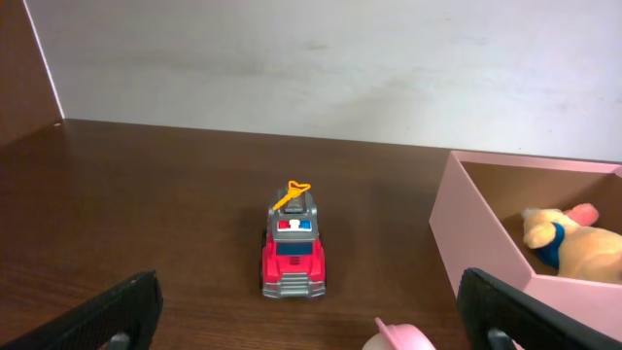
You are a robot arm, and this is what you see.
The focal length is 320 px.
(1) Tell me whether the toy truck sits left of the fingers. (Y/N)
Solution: Y.
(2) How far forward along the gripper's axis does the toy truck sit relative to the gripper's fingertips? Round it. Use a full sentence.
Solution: Along where the gripper points, the separation between its tips and the toy truck is 6 inches.
